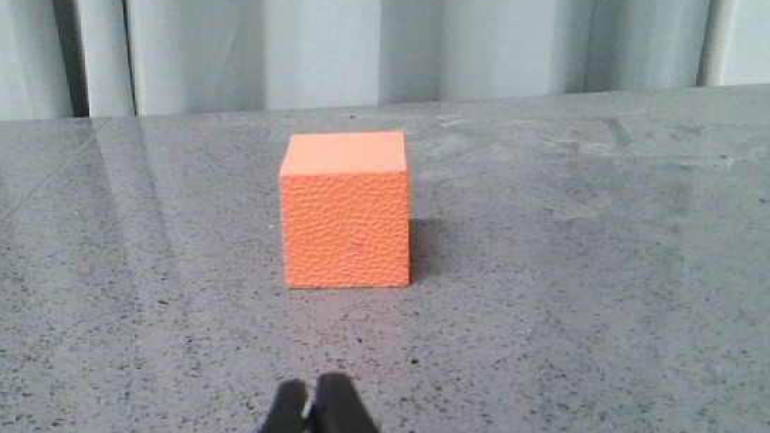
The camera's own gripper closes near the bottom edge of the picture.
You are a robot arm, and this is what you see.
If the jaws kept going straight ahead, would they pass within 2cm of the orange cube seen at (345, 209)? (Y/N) N
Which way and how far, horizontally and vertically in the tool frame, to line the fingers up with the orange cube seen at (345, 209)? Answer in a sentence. Shift 1.1cm right and 3.0cm down.
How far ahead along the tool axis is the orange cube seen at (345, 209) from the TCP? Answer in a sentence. That'd be 21.0cm.
